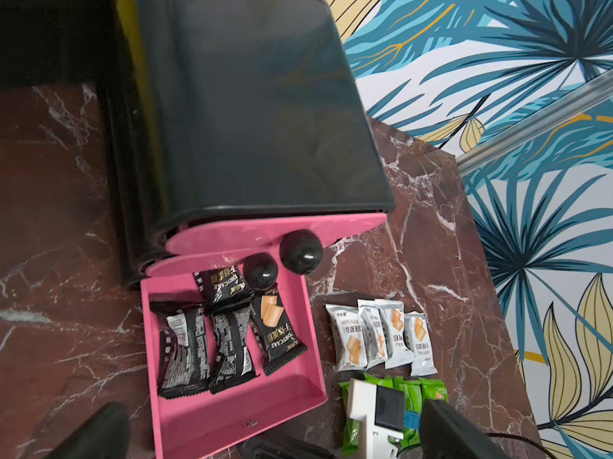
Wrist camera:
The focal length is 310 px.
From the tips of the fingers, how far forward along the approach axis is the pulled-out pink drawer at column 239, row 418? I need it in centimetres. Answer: 13.0
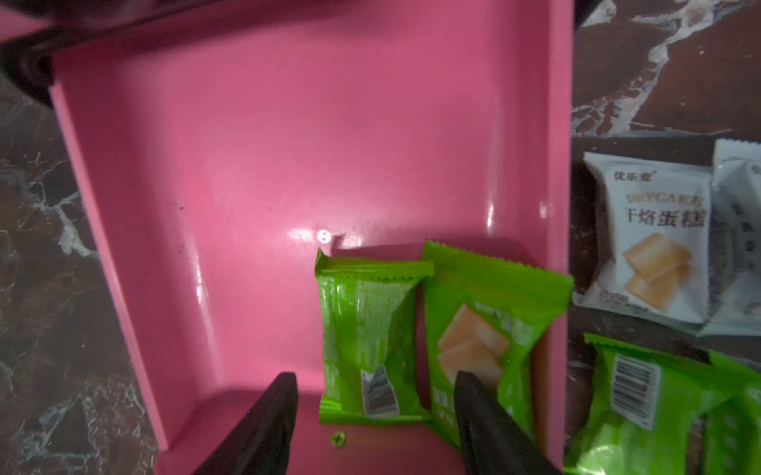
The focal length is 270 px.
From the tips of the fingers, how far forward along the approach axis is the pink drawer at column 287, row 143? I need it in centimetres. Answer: 5.9
